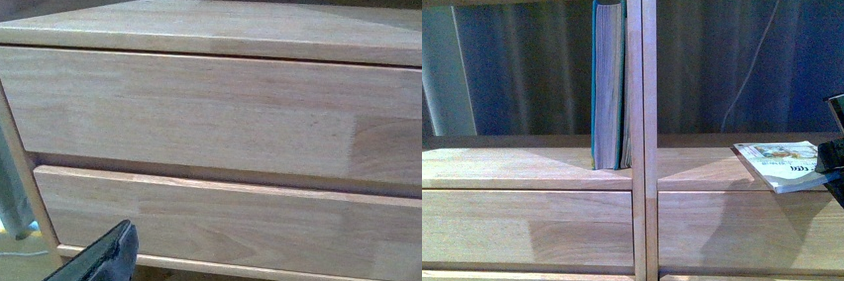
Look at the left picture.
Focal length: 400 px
**fingertips—the drawer fronts at pixel column 268, row 116 distance? [inches]**
The gap is 12.2 in.

